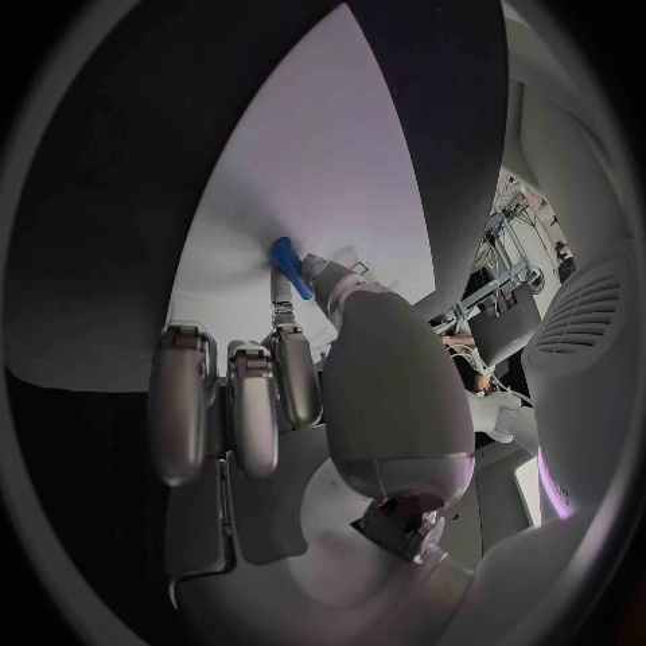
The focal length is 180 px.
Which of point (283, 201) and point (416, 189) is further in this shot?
point (416, 189)

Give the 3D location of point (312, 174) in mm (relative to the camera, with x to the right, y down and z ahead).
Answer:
(-3, -64, 86)

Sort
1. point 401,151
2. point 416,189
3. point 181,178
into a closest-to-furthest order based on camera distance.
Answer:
point 181,178
point 401,151
point 416,189

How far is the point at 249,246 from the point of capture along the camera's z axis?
0.11 metres

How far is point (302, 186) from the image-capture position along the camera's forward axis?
9.0cm

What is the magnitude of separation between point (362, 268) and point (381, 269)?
0.167 feet

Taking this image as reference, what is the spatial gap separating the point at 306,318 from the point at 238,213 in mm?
153

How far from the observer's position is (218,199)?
0.254ft

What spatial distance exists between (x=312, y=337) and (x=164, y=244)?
236mm

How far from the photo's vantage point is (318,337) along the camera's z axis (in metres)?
0.31

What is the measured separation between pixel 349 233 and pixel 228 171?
93mm

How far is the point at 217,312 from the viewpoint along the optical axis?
0.15 metres

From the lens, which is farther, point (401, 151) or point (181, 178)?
point (401, 151)

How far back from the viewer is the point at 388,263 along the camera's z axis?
0.19 m

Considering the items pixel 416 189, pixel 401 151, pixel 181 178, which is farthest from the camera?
pixel 416 189

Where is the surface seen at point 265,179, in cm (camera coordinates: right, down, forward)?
(-2.6, -5.8, 7.9)

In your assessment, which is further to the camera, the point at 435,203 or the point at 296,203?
the point at 435,203

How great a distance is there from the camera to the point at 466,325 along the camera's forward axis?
3.783 feet

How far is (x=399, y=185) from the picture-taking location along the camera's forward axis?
0.11 meters

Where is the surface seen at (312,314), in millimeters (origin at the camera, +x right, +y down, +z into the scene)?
(-6, -8, 230)

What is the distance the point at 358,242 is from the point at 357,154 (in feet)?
0.22

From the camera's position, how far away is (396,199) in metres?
0.12

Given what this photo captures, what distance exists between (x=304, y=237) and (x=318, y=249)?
0.02 metres
